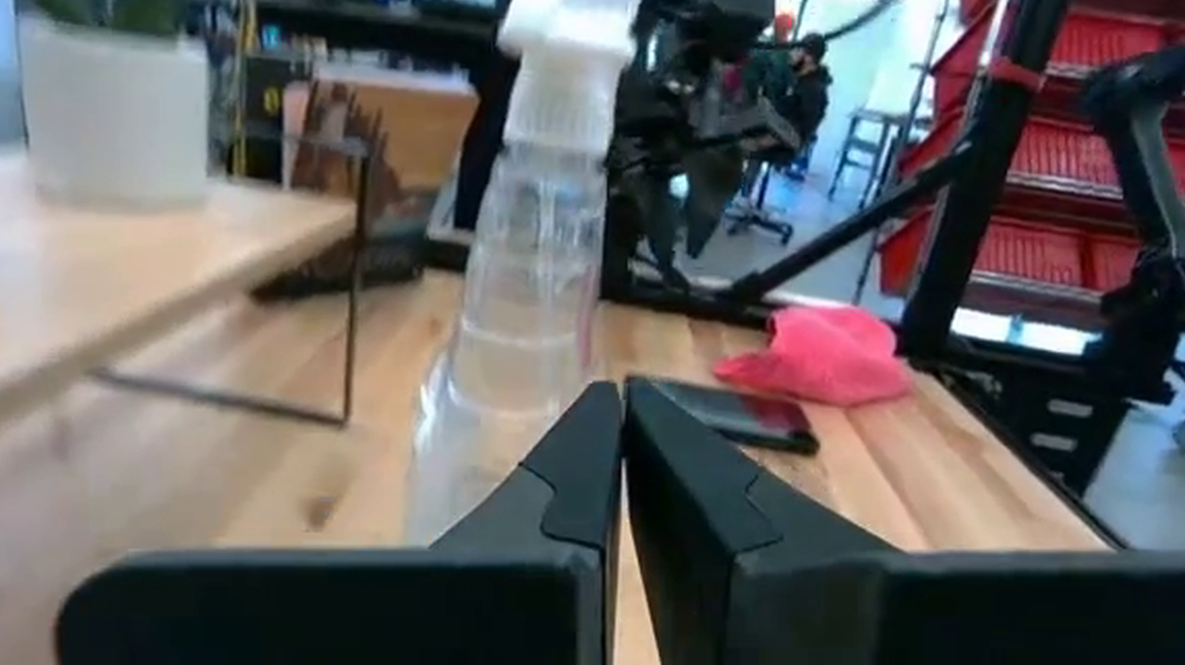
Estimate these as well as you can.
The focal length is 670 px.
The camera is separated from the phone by 54.0 centimetres.
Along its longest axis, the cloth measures 16.0 centimetres.
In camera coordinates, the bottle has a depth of 17.9 centimetres.
